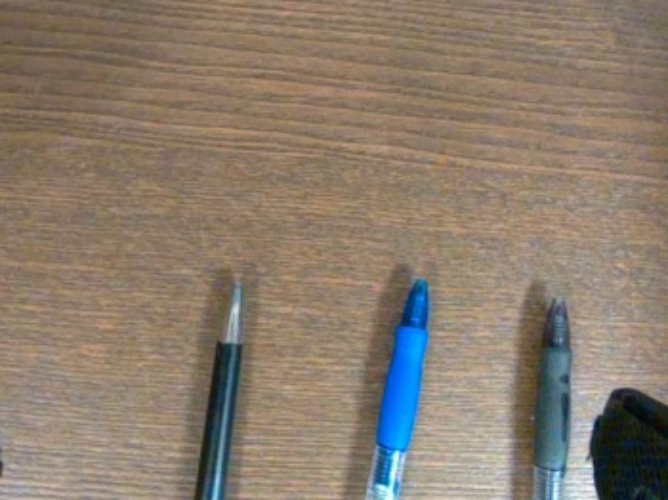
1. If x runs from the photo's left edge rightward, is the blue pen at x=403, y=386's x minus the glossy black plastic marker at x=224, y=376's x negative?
no
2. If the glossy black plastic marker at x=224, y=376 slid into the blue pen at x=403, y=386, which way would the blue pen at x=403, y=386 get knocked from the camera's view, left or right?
right
